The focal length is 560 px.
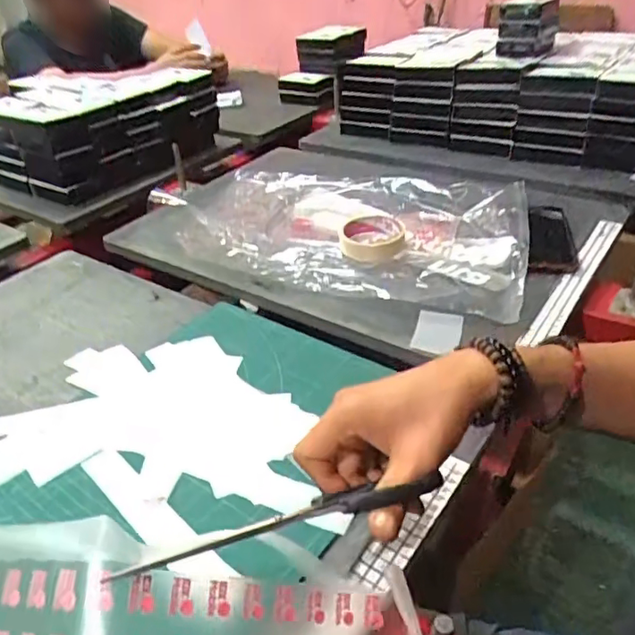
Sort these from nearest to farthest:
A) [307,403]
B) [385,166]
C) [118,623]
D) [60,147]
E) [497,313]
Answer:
[118,623] → [307,403] → [497,313] → [60,147] → [385,166]

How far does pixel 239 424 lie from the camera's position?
0.502m

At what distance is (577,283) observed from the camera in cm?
67.2

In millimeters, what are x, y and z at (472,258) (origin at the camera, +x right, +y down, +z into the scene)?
(200, -76, 730)

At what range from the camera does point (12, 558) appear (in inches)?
11.58

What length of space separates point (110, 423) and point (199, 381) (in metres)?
0.093

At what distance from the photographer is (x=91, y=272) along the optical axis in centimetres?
78.2

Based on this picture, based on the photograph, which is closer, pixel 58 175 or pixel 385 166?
pixel 58 175

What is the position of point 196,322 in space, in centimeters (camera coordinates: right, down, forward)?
(-14.0, 0.6, 64.1)

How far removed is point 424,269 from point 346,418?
1.267ft

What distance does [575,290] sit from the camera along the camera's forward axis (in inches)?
26.05

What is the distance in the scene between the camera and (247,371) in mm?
562

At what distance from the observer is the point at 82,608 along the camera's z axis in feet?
0.857

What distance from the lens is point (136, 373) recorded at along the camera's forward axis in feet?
1.889

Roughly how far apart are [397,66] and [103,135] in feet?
1.792

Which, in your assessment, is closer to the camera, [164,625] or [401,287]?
[164,625]

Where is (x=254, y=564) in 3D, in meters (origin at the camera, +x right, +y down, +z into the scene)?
(-0.042, 0.163, 0.362)

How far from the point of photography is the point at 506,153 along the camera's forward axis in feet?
3.304

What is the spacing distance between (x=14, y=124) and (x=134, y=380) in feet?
2.149

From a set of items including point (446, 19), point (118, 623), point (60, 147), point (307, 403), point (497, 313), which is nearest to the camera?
point (118, 623)

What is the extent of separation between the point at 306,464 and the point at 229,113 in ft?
4.291

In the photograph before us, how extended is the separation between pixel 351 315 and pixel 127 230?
1.348ft

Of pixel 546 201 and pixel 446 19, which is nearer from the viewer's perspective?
pixel 546 201
